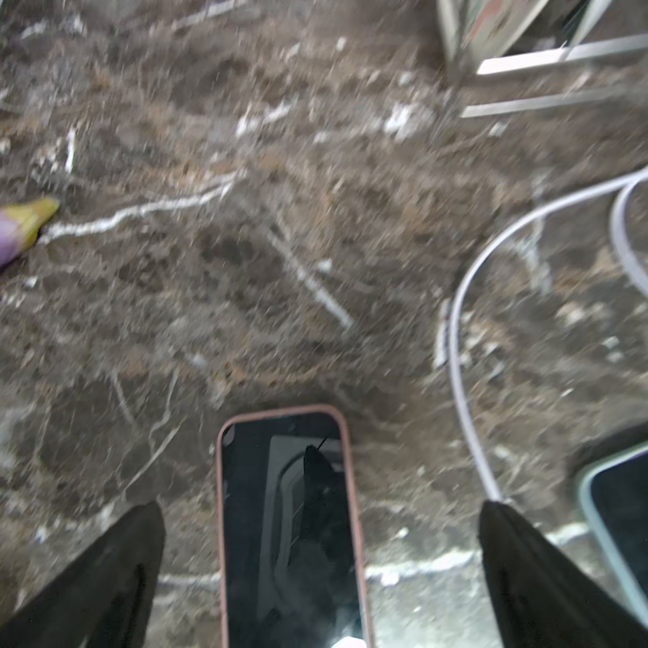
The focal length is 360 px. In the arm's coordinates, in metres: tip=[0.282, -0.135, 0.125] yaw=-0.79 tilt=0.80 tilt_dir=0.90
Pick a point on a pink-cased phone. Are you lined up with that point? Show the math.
Pink-cased phone: at (329, 410)
Where the gripper would land, going straight down: (344, 480)
Error right in the picture ≈ -0.007 m
Error up in the picture ≈ 0.034 m
Picture right, in the arm's axes = (cos(yaw), sin(yaw)) = (cos(-0.79), sin(-0.79)) = (0.704, -0.710)
Picture up, in the arm's axes = (-sin(yaw), cos(yaw)) = (0.710, 0.704)
Move = error right * picture right + error up * picture up = -0.007 * (0.704, -0.710) + 0.034 * (0.710, 0.704) = (0.019, 0.029) m
New position = tip + move = (0.282, -0.135) + (0.019, 0.029) = (0.301, -0.106) m
Length of the move = sqrt(0.019^2 + 0.029^2) = 0.035 m
Lined up (within 0.02 m)? 0.035 >= 0.02, so no
